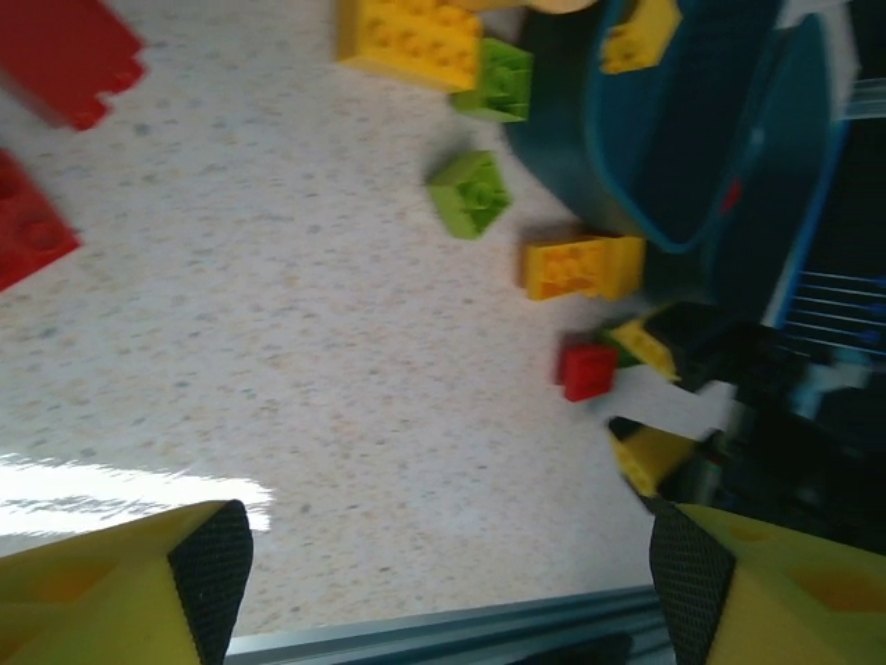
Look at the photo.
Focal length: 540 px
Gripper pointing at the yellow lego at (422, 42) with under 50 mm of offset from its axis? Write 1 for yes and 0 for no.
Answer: 0
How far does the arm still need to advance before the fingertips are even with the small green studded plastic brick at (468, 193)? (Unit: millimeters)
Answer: Something like 194 mm.
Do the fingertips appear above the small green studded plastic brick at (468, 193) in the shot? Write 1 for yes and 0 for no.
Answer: 0.
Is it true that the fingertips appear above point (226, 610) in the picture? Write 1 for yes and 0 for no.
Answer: 1.
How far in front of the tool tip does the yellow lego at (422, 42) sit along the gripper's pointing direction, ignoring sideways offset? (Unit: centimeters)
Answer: It's 19 cm.
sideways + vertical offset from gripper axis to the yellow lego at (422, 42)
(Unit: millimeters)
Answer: Move the gripper 13 mm to the left and 79 mm up.
